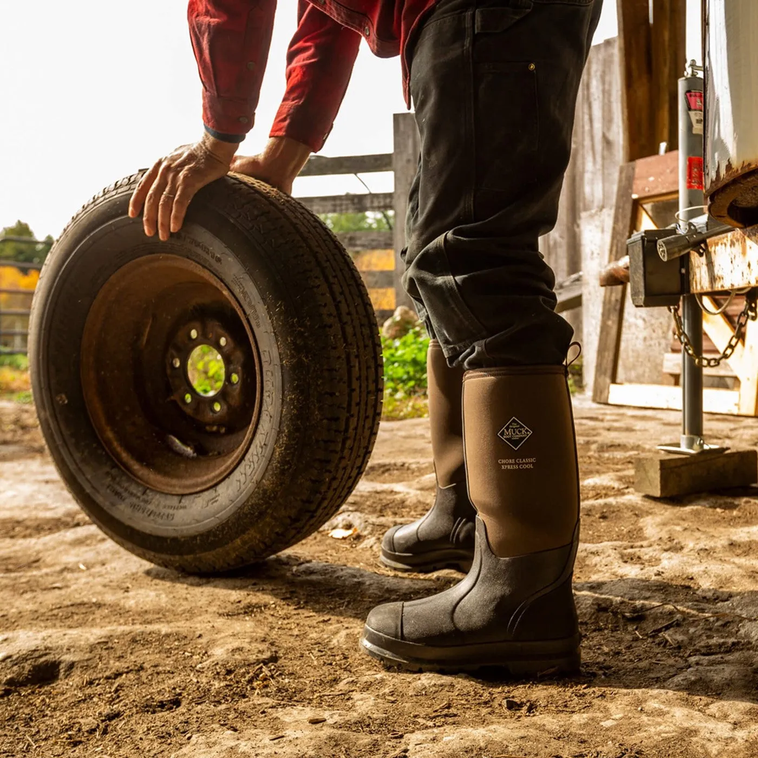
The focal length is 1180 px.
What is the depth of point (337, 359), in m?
1.800
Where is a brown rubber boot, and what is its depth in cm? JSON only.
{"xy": [506, 539], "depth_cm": 159.3}
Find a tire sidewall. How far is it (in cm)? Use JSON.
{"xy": [72, 409], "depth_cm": 204.6}
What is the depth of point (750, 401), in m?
3.503
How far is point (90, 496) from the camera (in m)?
2.019
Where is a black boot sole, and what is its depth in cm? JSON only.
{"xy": [477, 655], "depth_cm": 158.1}
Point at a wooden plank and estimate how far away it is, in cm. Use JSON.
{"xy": [615, 293], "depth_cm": 417.1}
